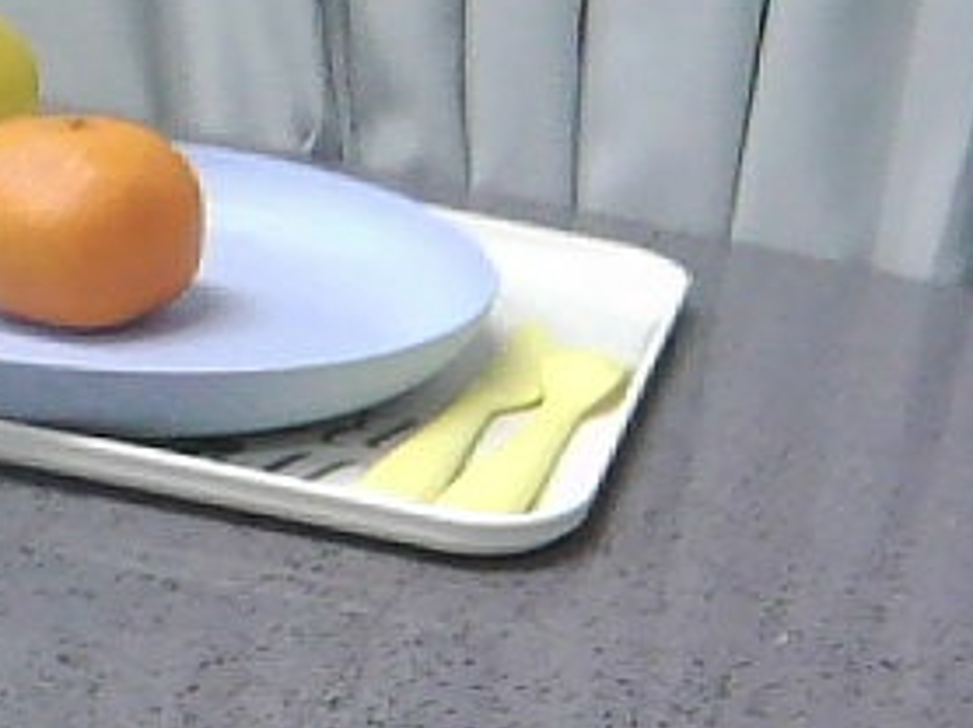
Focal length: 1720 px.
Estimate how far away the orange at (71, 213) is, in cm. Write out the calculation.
True size ≈ 6.1 cm
Edge pixels: (71, 117), (71, 327)
Apparent size = 327 - 117 = 210 px
Depth = focal length × true size / apparent size = 1720 × 6.1 / 210 = 50.0 cm
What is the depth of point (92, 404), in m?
0.434
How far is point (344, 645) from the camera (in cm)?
39.7
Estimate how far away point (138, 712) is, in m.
0.359
